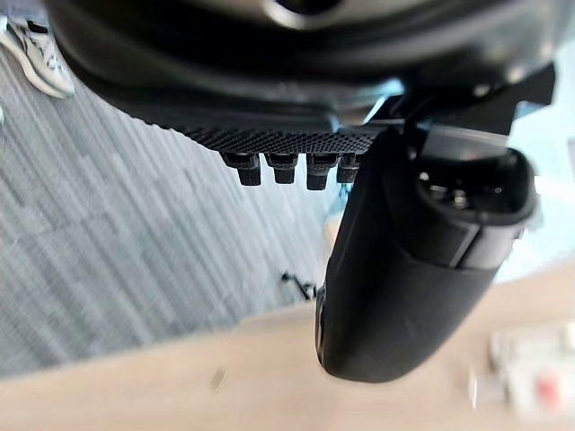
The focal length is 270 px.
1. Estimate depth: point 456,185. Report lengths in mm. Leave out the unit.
53
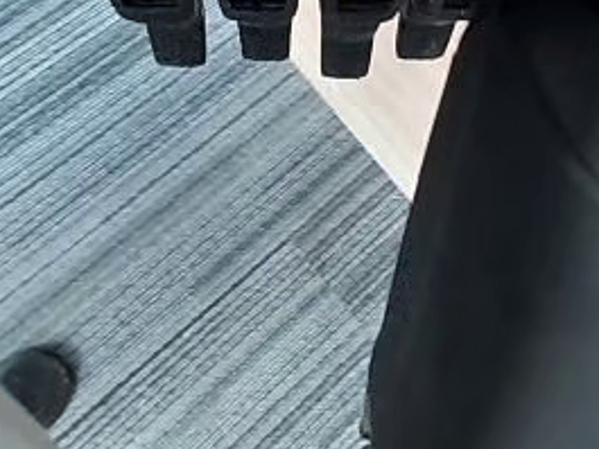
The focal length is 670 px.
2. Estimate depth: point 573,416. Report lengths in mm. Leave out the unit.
55
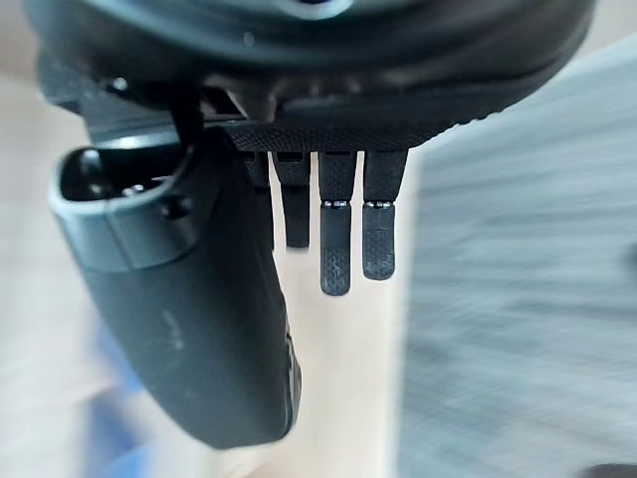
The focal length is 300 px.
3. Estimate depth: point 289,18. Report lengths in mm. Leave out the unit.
39
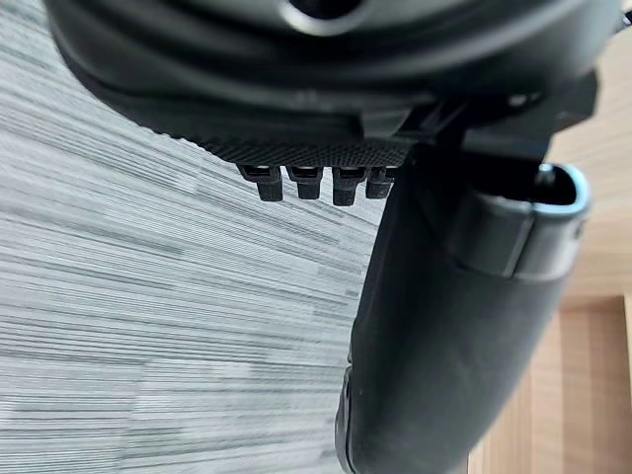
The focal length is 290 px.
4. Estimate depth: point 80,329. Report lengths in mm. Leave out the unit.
474
